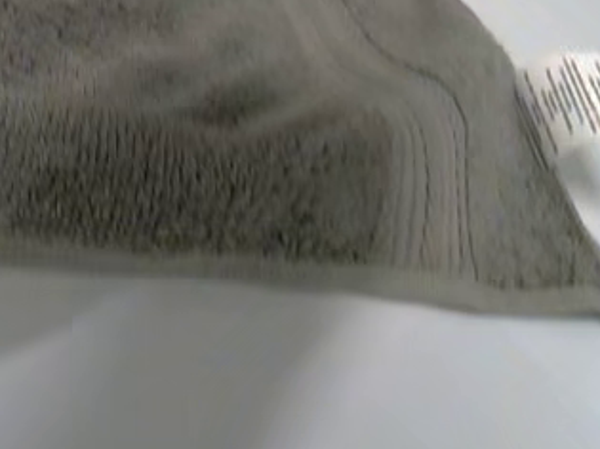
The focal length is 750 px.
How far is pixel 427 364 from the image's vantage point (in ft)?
0.881

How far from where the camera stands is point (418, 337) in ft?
0.893

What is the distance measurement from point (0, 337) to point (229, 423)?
0.072m

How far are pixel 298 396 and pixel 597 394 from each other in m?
0.115

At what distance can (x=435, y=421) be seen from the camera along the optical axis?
0.259 meters

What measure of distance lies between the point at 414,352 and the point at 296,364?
0.044 meters

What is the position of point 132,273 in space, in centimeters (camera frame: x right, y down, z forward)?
(-5.4, 1.6, 24.1)

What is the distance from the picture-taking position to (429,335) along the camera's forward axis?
27.5 cm

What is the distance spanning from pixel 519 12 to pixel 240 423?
301 mm

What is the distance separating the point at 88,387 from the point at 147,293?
0.035 meters

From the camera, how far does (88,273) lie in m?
0.234

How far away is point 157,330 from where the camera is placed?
234 millimetres

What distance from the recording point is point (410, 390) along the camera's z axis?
0.261 metres

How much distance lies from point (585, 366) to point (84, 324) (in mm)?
181

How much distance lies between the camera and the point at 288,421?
238 mm

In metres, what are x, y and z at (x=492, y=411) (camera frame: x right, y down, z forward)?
(0.062, 0.061, 0.269)

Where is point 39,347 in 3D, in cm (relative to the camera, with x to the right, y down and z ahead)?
(-7.6, 3.6, 21.6)

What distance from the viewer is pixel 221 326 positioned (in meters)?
0.244
